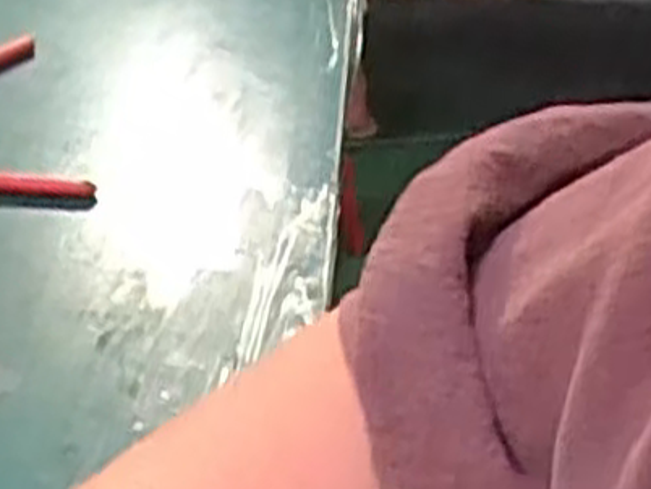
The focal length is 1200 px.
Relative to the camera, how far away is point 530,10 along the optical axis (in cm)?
235.1

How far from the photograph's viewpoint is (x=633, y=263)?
24.8 centimetres

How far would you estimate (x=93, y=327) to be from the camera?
1.582ft

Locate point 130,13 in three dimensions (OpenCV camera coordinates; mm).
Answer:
(-113, -133, 705)

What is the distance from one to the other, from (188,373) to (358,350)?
18.2 centimetres

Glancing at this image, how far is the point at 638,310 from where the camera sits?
247 millimetres

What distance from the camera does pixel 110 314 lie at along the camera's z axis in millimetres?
488

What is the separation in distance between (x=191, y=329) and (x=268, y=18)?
0.901 feet

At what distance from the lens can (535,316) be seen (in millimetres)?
269

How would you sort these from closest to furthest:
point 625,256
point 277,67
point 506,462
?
point 625,256 < point 506,462 < point 277,67

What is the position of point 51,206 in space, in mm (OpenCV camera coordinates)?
(-123, -17, 541)

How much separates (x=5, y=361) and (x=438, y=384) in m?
0.236

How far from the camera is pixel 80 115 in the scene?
0.618m

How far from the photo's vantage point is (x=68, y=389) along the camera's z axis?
1.479ft

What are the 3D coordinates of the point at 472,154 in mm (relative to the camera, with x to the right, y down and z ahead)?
(37, -22, 305)

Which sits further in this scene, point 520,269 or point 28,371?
point 28,371

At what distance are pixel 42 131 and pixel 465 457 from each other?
0.383 meters

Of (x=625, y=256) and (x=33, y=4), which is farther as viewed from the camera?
(x=33, y=4)

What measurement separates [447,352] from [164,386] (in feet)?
0.637

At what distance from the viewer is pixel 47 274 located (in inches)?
19.95

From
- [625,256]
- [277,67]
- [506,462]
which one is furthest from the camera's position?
[277,67]

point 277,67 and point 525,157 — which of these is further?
point 277,67

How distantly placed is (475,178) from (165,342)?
204mm
